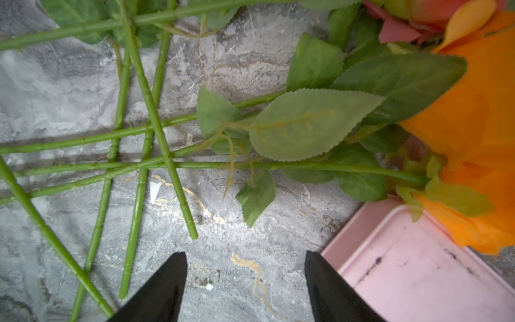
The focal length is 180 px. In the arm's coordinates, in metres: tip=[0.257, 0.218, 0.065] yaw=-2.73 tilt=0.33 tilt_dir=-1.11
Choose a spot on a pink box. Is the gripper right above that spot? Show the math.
Pink box: pixel (418, 273)
Going straight down, the gripper lands at: (249, 222)
Offset right in the image ~ 0.119 m
Offset up in the image ~ -0.028 m
Image right, in the arm's axes = (cos(yaw), sin(yaw)) = (cos(-2.73), sin(-2.73)) = (-0.916, -0.400)
Image up, in the arm's axes = (-sin(yaw), cos(yaw)) = (0.400, -0.916)
Move = offset right * image right + offset up * image up = 0.119 * (-0.916, -0.400) + (-0.028) * (0.400, -0.916) = (-0.120, -0.022) m
Goal = tip + move = (0.257, 0.218) + (-0.120, -0.022) = (0.137, 0.196) m
Length of the move = sqrt((-0.120)**2 + (-0.022)**2) = 0.122 m
Lined up (within 0.02 m)? 0.122 >= 0.02, so no
